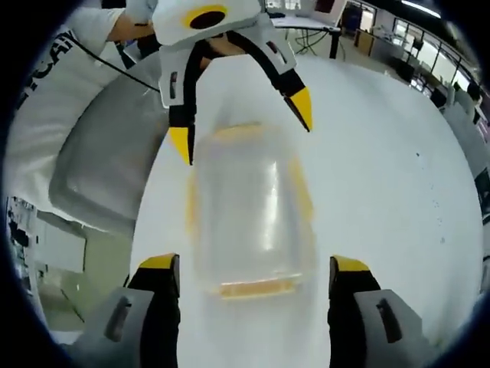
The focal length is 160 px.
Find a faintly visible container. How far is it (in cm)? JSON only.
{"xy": [250, 208], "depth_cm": 21.0}
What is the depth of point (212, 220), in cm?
21.0
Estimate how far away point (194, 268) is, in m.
0.18
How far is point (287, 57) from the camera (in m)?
0.11
